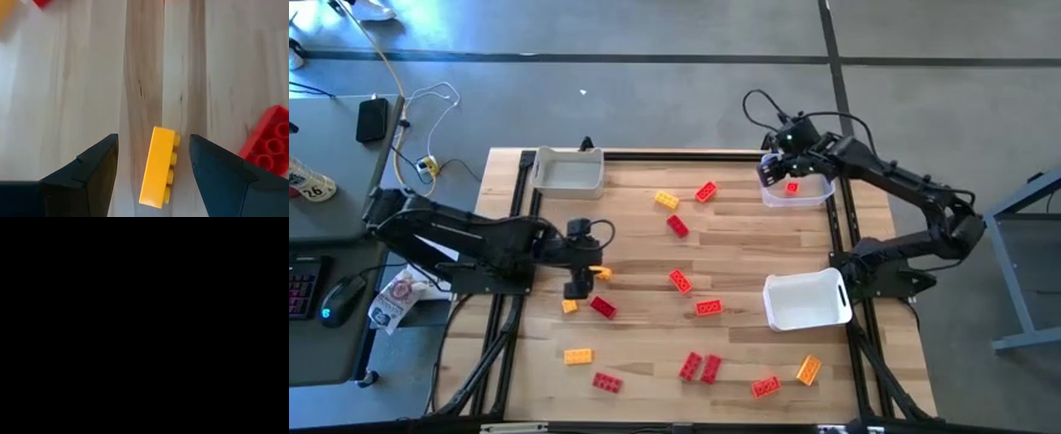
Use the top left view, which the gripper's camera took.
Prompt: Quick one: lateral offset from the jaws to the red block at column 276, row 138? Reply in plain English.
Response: Lining my fingers up with the red block at column 276, row 138 takes a sideways move of 10.4 centimetres right.

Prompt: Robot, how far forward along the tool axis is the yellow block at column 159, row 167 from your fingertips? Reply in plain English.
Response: The fingertips would come level with the yellow block at column 159, row 167 after a forward move of 4.4 centimetres.

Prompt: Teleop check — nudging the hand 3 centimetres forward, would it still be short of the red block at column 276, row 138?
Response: Yes.

